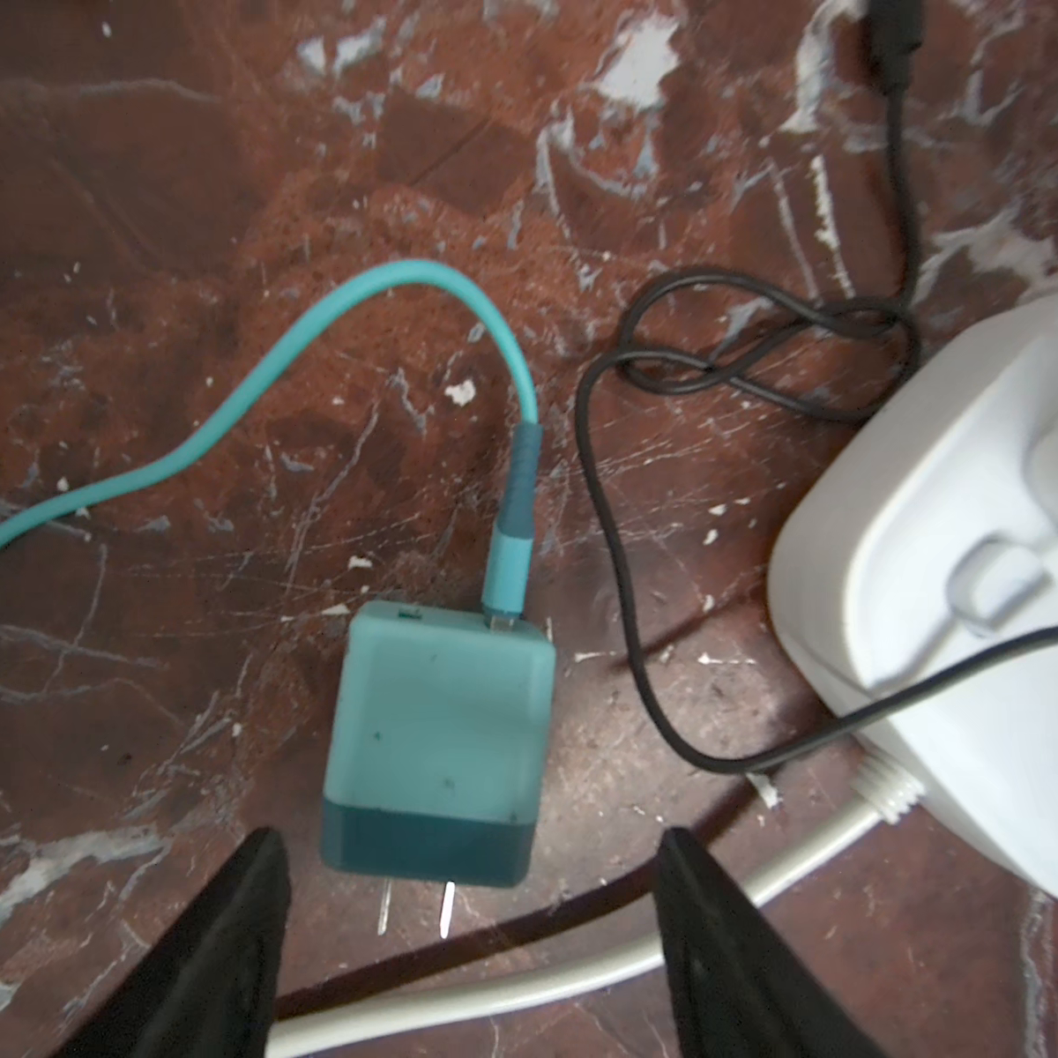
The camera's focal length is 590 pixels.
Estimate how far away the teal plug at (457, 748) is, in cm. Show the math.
Actual span ~ 4.0 cm
Edges: (333, 731), (544, 761)
Span in pixels = sqrt((544 - 333)**2 + (761 - 731)**2) = 213 px
Depth = focal length * actual span / span in pixels = 590 * 4.0 / 213 = 11.1 cm
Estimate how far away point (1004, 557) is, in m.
0.107
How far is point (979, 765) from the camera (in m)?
0.113
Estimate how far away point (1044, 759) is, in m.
0.114
